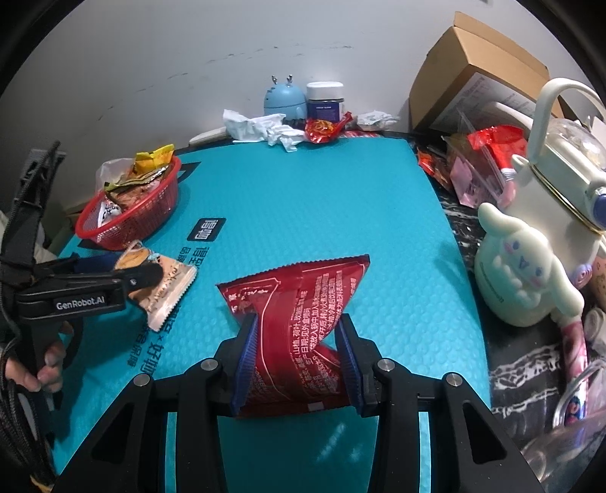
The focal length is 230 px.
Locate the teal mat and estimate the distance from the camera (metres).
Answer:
(322, 212), 0.241 metres

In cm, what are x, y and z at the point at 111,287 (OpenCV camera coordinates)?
(-11.8, 2.4, 10.7)

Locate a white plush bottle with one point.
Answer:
[523,261]

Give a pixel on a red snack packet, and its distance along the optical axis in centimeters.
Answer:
(303, 315), 10.1 centimeters

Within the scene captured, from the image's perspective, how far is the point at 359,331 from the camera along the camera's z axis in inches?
5.91

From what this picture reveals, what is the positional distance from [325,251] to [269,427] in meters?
0.15

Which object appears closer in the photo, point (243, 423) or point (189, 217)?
point (243, 423)

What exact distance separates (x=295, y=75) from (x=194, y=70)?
22.9cm

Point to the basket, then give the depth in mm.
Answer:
(151, 212), 228 mm

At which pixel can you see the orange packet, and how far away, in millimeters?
(170, 288), 173 millimeters

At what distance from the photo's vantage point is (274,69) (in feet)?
1.24

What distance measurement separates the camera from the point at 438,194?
26.7cm

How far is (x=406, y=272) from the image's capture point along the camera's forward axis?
0.18 meters

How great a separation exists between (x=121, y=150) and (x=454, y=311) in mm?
838

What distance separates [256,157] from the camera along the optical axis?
0.36 meters

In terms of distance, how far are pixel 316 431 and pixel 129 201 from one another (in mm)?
272

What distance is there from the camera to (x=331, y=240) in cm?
21.3

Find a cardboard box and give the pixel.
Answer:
[474,75]

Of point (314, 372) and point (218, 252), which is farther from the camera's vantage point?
point (218, 252)

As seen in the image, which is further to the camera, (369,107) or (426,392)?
(369,107)

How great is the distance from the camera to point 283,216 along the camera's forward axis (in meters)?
0.24

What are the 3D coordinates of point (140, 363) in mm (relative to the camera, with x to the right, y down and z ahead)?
(-134, 95, 141)

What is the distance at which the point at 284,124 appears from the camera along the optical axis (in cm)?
37.5
